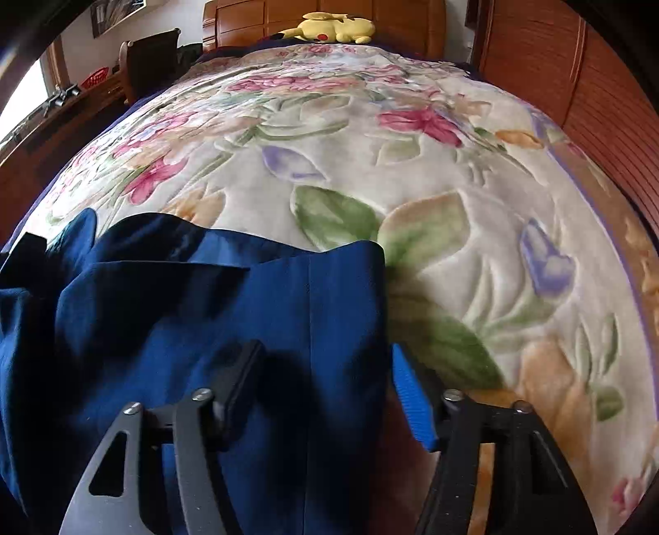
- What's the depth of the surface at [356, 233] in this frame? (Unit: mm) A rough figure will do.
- 151 millimeters
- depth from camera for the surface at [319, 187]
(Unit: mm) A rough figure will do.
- 177 millimeters
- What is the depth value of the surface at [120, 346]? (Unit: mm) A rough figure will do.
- 110 millimeters
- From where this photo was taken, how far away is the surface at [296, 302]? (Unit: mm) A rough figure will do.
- 125 millimeters
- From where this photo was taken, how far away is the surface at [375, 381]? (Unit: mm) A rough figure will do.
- 102 millimeters
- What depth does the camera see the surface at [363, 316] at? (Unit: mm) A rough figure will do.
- 114 millimeters
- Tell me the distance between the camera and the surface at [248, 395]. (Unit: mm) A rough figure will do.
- 83 millimeters
